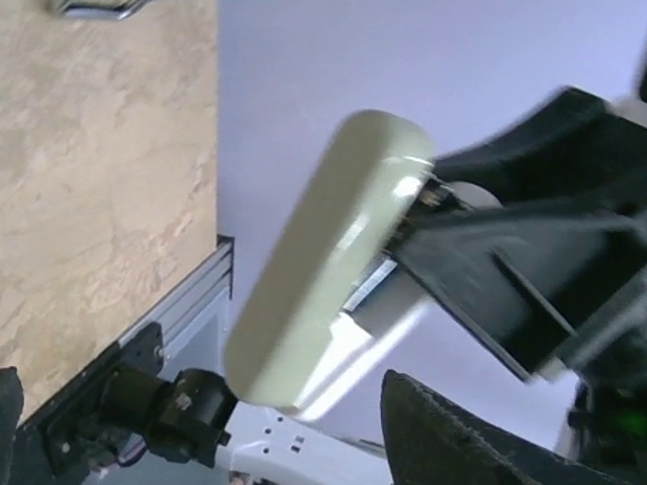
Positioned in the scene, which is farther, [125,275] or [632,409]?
[125,275]

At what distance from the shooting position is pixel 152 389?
23.00 inches

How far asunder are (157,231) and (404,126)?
524 mm

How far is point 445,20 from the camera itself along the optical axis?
654 mm

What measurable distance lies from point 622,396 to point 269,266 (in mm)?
224

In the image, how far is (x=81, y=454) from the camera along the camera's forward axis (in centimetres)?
57.4

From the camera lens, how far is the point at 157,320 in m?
0.696

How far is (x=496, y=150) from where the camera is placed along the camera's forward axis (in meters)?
0.248

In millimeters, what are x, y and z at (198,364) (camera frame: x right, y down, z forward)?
(-175, 170, 829)

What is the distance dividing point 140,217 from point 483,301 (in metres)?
0.482

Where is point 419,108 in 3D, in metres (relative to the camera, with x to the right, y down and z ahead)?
(0.101, -0.146, 0.697)

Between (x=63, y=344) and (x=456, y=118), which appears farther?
(x=456, y=118)

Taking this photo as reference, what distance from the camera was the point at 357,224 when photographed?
179 mm

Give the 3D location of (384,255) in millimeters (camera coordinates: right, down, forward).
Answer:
(18, 4, 191)

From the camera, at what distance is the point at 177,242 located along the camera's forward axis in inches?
28.01

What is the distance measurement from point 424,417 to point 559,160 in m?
0.170

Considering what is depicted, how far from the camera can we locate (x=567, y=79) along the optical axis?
0.644 meters

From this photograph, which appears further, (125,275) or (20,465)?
(125,275)

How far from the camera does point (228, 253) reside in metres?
0.848

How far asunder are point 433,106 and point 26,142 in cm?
43.0

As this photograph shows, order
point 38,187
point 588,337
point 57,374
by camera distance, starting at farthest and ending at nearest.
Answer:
point 57,374 → point 38,187 → point 588,337

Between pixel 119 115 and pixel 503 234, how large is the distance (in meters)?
0.446

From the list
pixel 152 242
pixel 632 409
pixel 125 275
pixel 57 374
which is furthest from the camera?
pixel 152 242
